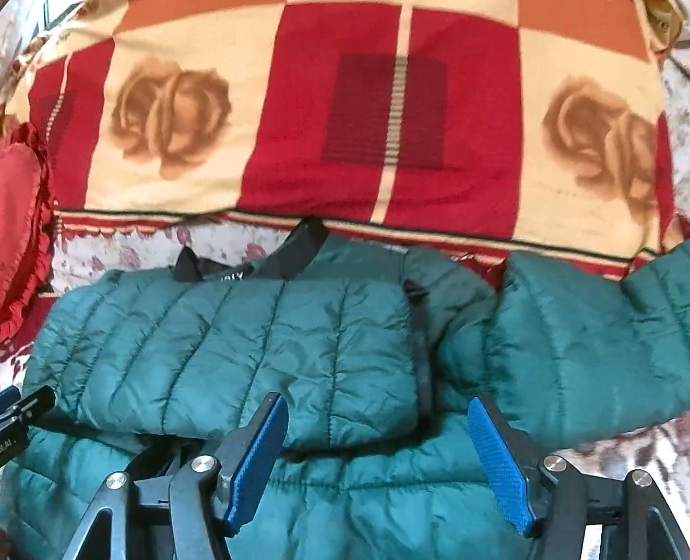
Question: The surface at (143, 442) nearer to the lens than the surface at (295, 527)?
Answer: no

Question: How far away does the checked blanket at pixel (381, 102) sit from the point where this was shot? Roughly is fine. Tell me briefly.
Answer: About 0.29 m from the camera.

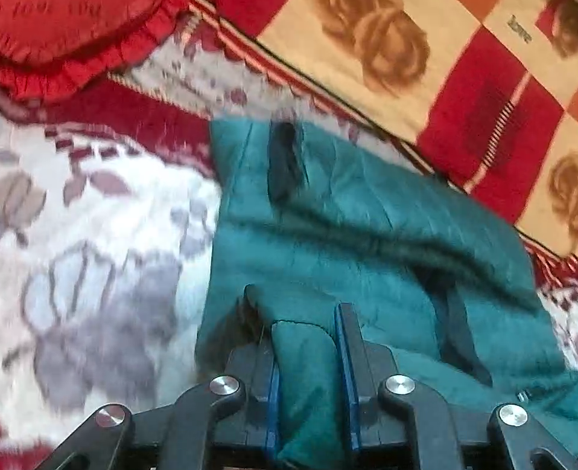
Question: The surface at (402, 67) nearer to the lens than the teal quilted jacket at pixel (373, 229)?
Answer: no

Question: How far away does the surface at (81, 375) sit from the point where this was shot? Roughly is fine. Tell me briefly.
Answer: About 0.20 m from the camera.

